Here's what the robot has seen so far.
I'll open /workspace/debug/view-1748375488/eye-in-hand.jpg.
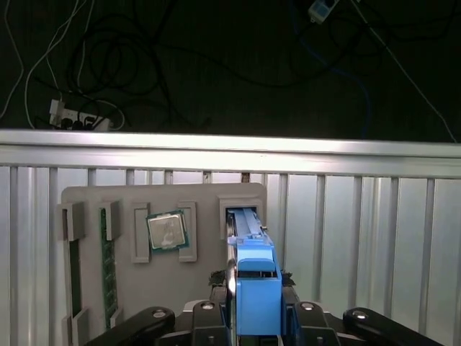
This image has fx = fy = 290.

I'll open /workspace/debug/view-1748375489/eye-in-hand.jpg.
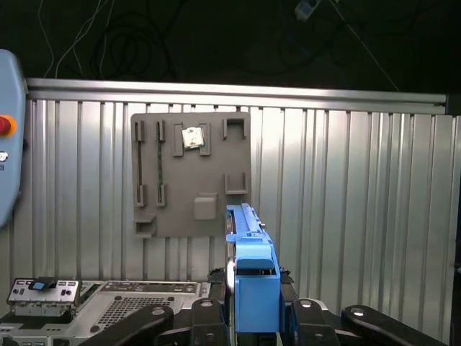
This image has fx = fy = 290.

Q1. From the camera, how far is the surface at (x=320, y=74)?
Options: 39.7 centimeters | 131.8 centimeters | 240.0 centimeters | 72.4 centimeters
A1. 131.8 centimeters

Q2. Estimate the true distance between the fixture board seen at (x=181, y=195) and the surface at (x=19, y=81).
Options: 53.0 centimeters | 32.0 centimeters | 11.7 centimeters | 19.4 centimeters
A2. 32.0 centimeters

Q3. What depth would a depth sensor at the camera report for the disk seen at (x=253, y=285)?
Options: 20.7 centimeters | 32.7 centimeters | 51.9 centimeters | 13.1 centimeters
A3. 13.1 centimeters

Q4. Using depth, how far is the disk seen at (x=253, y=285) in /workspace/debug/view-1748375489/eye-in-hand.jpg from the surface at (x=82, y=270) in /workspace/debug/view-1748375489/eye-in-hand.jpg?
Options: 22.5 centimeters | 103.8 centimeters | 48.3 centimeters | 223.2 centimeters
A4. 48.3 centimeters

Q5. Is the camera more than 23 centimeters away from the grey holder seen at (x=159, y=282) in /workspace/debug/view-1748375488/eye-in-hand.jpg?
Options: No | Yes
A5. Yes

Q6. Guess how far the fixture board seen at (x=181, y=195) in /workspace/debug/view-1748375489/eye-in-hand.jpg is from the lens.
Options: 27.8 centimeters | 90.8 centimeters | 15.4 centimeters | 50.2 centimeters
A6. 50.2 centimeters

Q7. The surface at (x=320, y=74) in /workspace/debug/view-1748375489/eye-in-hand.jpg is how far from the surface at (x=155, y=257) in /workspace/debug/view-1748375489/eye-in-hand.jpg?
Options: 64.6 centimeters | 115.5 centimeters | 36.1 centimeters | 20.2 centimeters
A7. 115.5 centimeters

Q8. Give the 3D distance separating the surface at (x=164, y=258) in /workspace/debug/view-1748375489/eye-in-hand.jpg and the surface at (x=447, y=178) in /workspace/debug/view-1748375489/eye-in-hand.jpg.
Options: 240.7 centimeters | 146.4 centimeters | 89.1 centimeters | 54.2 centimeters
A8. 54.2 centimeters

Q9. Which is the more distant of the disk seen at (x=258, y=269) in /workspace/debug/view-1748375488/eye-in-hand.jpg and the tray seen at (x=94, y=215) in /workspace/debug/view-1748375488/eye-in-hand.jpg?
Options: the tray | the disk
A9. the tray

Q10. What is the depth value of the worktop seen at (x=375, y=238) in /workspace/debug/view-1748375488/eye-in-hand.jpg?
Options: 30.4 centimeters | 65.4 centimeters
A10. 30.4 centimeters

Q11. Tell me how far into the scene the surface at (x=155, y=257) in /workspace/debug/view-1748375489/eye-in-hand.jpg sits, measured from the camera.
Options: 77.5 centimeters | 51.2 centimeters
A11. 51.2 centimeters

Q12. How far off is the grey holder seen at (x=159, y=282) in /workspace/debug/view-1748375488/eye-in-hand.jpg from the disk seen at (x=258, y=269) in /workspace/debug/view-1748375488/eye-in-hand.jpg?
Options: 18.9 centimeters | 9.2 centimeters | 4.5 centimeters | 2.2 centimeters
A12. 18.9 centimeters

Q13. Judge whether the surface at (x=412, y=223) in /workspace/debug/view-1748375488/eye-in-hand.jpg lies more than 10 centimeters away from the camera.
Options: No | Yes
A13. Yes

